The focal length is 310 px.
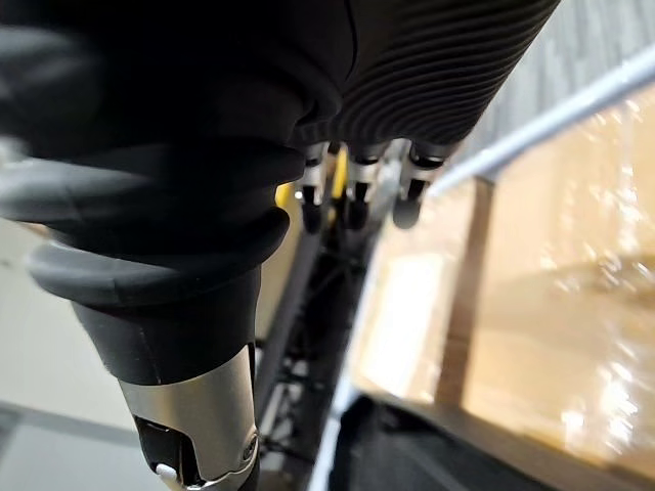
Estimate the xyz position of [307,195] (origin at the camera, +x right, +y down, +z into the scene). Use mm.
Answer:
(-7, -31, 151)

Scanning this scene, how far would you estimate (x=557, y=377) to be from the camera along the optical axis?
0.154m

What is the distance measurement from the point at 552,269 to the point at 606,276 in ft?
0.084

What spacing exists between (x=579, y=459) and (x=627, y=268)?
0.291 ft

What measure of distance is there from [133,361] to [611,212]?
8.17 inches

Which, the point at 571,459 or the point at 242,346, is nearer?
the point at 242,346

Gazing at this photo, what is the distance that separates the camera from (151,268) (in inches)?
2.03

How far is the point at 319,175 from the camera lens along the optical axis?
14.1 centimetres

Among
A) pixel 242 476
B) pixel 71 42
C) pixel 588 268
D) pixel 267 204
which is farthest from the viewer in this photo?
pixel 588 268

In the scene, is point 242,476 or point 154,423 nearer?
point 154,423

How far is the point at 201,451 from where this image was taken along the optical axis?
8.2 centimetres

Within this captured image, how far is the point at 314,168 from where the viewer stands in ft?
0.443

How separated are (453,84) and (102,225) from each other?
0.076 meters

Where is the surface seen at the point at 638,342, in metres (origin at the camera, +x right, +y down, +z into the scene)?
(0.136, 0.035, 0.131)

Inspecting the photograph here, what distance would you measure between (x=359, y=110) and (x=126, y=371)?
80 millimetres

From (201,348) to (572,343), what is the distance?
175 millimetres

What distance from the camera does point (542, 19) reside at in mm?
60

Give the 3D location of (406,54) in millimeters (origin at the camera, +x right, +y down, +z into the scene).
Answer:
(17, -40, 60)

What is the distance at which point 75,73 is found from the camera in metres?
0.036

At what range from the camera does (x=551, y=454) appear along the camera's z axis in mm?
144

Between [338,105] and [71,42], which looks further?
[338,105]

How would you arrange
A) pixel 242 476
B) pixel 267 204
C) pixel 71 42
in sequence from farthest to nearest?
pixel 242 476 → pixel 267 204 → pixel 71 42

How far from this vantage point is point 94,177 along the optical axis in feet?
0.141
